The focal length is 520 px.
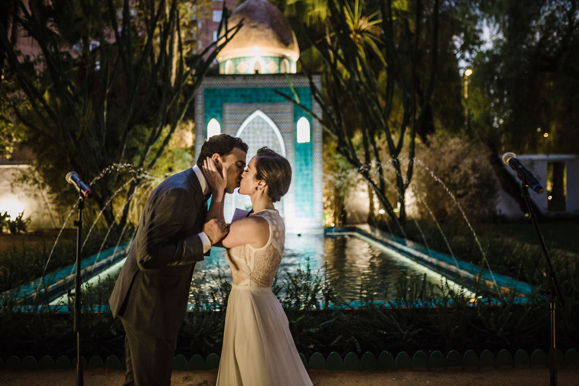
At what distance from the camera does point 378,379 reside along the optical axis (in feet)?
13.4

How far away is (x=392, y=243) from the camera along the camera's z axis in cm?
1168

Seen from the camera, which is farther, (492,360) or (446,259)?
(446,259)

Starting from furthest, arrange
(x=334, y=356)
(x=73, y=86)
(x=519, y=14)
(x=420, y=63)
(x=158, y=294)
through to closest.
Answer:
(x=420, y=63) → (x=519, y=14) → (x=73, y=86) → (x=334, y=356) → (x=158, y=294)

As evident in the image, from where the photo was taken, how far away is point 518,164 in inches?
141

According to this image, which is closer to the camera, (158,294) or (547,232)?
(158,294)

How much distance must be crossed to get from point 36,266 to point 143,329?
5290 mm

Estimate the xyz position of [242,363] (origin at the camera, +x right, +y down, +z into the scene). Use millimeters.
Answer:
(-266, 965, 2934)

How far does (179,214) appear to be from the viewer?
2682 mm

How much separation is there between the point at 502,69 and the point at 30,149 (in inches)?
679

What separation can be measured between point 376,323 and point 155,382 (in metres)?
2.40

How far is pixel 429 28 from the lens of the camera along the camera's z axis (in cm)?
1505

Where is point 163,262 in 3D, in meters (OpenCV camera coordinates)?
(-0.63, 0.35, 2.60)

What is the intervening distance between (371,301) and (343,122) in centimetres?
988

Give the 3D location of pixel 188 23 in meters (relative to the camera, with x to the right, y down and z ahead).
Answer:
(-4.18, -7.03, 21.53)

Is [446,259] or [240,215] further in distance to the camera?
[446,259]

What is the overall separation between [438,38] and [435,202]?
6830mm

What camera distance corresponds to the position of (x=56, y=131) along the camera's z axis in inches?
574

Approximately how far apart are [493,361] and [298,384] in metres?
2.17

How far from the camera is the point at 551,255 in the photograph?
7.49 m

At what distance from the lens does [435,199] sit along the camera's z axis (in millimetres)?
16000

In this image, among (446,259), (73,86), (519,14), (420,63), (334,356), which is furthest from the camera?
(420,63)

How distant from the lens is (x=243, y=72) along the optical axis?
1808cm
